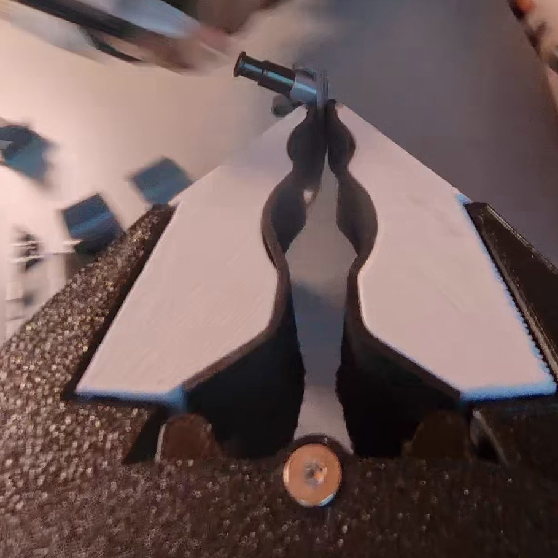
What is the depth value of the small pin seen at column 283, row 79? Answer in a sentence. From the viewpoint of this photo, the small pin seen at column 283, row 79 is 13.0 cm away.
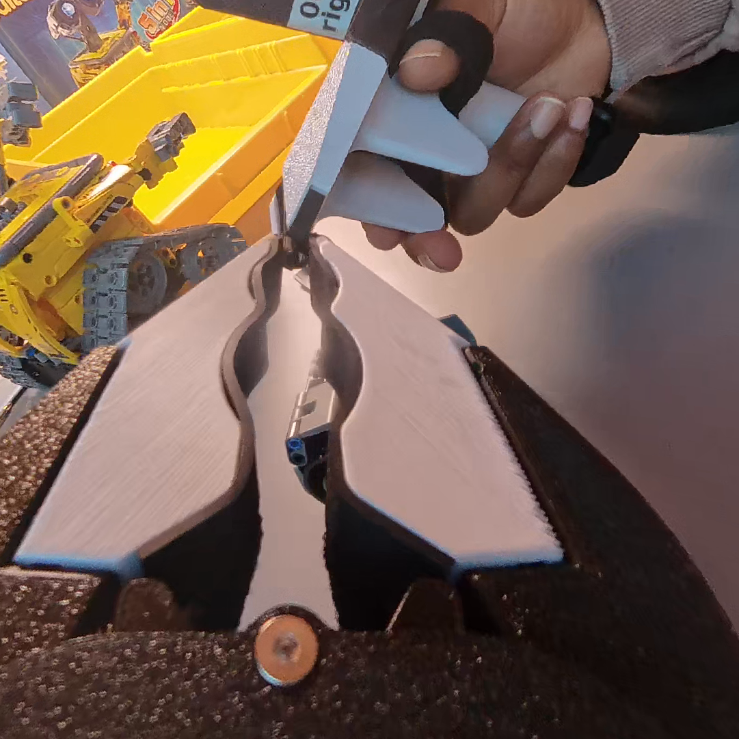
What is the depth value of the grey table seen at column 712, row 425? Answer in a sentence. From the viewpoint of this photo, the grey table seen at column 712, row 425 is 20.2 cm away.
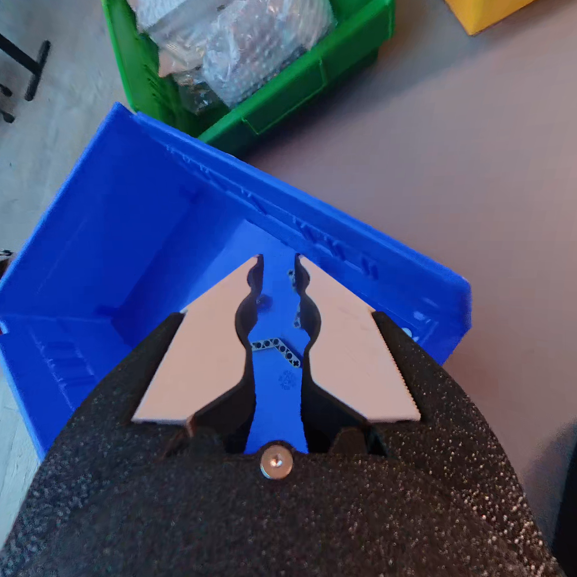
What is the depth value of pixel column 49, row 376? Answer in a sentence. From the viewpoint of this photo, pixel column 49, row 376 is 21.2 cm away.
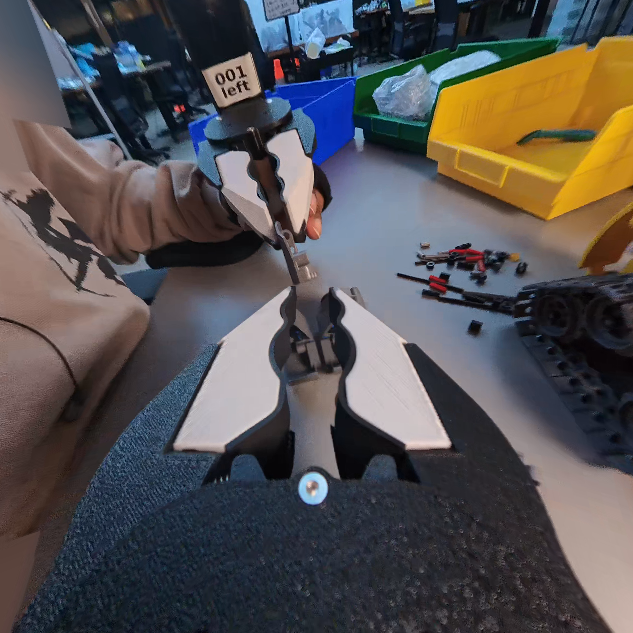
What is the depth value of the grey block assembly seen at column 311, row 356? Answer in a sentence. From the viewpoint of this photo, the grey block assembly seen at column 311, row 356 is 21.3 cm away.
